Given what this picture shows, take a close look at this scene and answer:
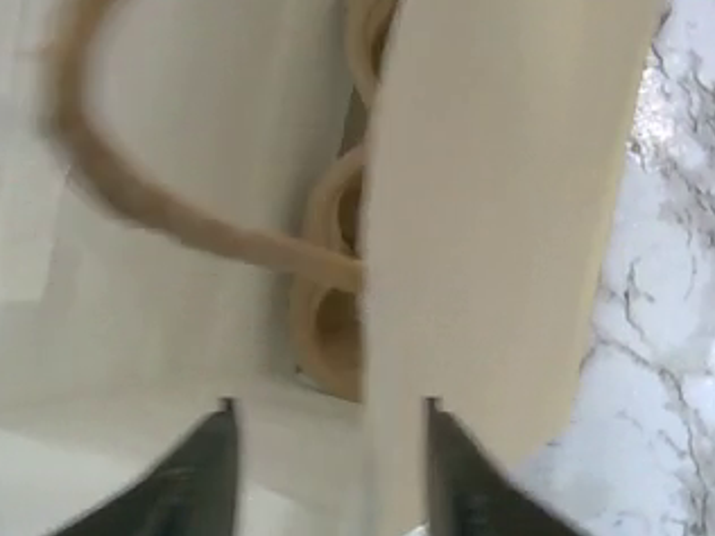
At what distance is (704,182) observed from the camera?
387mm

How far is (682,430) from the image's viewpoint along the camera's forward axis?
387 mm

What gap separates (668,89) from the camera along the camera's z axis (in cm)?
39.2

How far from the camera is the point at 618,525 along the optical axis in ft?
1.29

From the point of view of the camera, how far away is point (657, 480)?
1.278ft

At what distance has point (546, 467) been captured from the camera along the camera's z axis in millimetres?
402

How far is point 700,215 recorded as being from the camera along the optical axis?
0.39 metres

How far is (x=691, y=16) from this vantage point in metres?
0.39

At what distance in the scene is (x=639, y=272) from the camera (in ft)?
1.29
